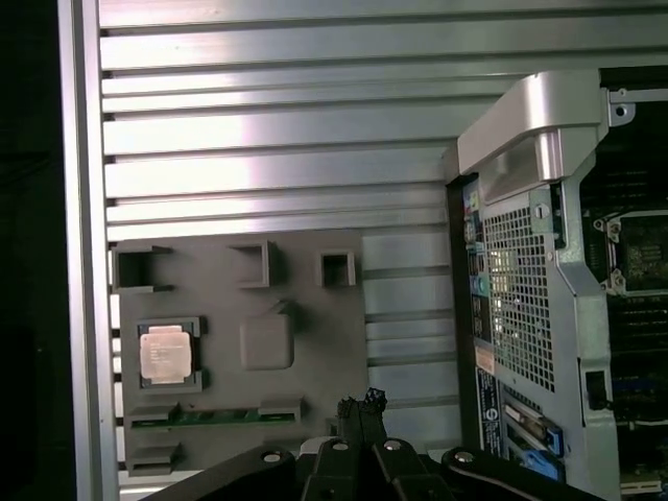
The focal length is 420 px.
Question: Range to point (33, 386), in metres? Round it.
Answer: ~1.18m

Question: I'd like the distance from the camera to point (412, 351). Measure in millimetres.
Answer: ~379mm

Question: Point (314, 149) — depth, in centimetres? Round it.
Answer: ~38cm

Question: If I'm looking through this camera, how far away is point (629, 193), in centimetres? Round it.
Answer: ~36cm

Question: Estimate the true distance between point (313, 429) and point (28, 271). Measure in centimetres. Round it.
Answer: ~121cm

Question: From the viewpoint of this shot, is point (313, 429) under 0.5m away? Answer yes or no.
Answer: Yes

